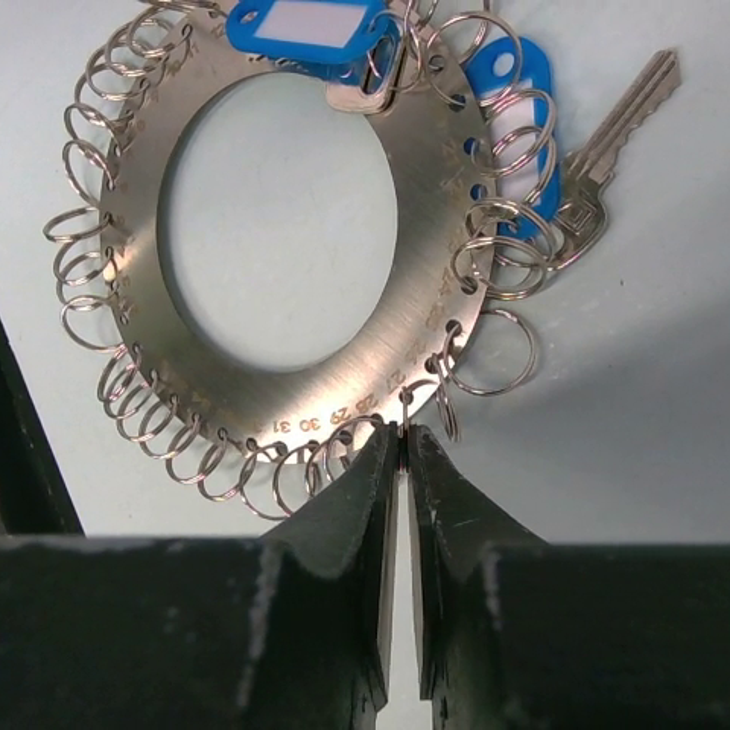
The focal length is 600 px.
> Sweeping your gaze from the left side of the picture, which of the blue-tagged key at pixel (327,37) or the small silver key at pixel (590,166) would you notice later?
The small silver key
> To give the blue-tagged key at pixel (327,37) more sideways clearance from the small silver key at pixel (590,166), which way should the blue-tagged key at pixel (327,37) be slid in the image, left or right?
Left
